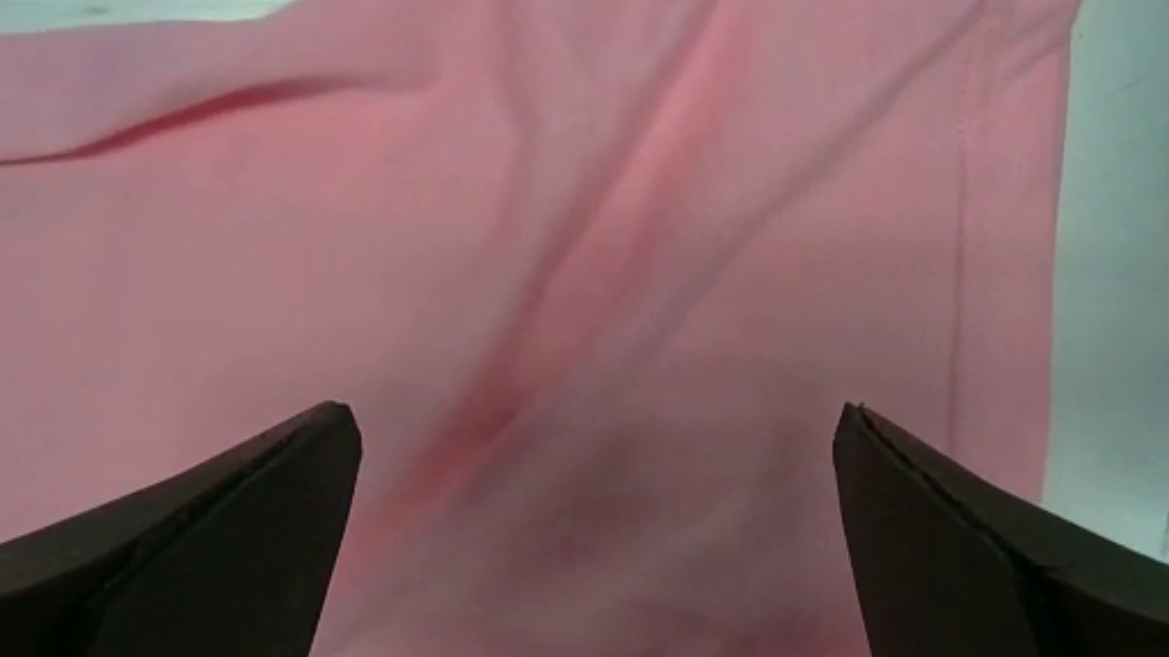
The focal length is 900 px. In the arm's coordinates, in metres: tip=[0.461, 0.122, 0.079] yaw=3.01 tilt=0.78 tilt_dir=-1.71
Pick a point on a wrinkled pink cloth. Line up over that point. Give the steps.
Wrinkled pink cloth: at (593, 195)
Going straight down, the gripper lands at: (603, 372)
Error right in the image ≈ -0.002 m
Error up in the image ≈ 0.041 m
Image right, in the arm's axes = (cos(yaw), sin(yaw)) = (cos(3.01), sin(3.01)) = (-0.991, 0.131)
Image up, in the arm's axes = (-sin(yaw), cos(yaw)) = (-0.131, -0.991)
Move = error right × image right + error up × image up = -0.002 × (-0.991, 0.131) + 0.041 × (-0.131, -0.991) = (-0.003, -0.041) m
Target = tip + move = (0.461, 0.122) + (-0.003, -0.041) = (0.458, 0.081) m
Length of the move = √((-0.003)² + (-0.041)²) = 0.041 m
Lined up before the move (within 0.02 m)? 0.041 ≥ 0.02, so no
